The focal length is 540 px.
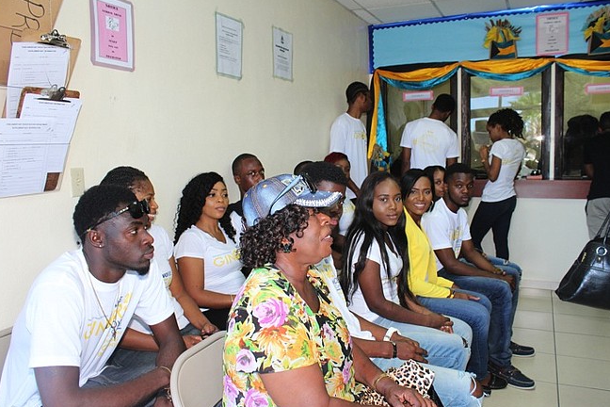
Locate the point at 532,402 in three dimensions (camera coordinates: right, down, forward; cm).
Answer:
(123, 107, 293)

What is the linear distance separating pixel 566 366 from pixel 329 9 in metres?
3.27

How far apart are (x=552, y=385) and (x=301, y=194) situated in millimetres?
2385

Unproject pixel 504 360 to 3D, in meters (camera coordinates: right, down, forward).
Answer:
(1.18, 0.93, 3.23)

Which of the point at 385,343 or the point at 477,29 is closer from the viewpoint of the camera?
the point at 385,343

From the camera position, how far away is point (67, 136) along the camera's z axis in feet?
6.88

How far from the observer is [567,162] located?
5179 millimetres

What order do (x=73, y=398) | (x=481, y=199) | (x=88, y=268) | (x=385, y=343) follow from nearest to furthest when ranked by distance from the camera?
1. (x=73, y=398)
2. (x=88, y=268)
3. (x=385, y=343)
4. (x=481, y=199)

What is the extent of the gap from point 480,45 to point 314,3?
1851mm

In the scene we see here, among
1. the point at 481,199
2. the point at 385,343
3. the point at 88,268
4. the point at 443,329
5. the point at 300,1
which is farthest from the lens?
the point at 481,199

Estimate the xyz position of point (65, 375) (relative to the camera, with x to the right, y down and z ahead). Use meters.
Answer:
(-0.63, 0.45, 1.42)

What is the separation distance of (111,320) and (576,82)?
15.8ft

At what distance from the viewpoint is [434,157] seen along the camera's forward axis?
4916 mm

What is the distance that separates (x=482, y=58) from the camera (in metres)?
5.26

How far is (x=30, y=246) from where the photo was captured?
2.05 m

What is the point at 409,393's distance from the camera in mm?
1626

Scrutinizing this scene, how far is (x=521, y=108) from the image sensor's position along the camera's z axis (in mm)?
5278

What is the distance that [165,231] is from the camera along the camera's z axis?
8.26ft

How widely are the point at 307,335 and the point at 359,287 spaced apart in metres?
1.20

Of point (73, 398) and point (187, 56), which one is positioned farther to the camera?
point (187, 56)

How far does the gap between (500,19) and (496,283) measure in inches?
116

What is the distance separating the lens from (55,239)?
7.07ft

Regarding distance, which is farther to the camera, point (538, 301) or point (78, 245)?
point (538, 301)
